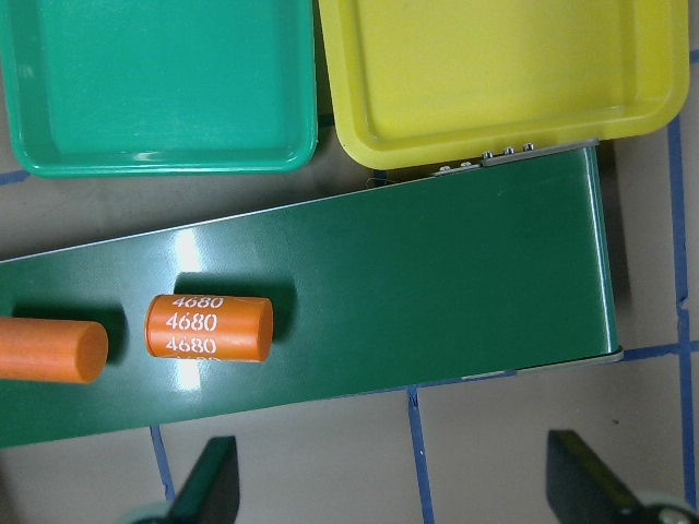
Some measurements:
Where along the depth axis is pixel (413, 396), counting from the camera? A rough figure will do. 46cm
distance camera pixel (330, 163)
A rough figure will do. 43cm
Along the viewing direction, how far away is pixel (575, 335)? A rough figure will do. 37cm
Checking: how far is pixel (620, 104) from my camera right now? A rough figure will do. 40cm
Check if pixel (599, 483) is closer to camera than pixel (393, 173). Yes
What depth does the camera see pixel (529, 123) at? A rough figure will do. 40cm
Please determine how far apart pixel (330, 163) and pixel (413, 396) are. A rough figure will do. 22cm
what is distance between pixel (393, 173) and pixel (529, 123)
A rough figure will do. 11cm
